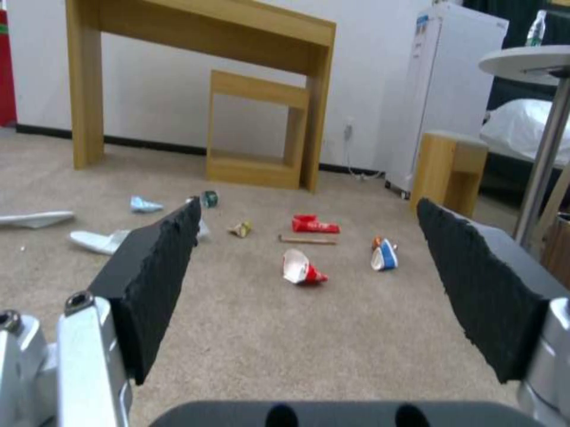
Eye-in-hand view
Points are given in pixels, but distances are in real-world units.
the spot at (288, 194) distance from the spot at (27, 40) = 185 cm
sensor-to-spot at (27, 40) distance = 182 cm
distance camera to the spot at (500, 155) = 264 cm
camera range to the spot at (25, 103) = 188 cm
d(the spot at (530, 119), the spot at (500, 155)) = 31 cm
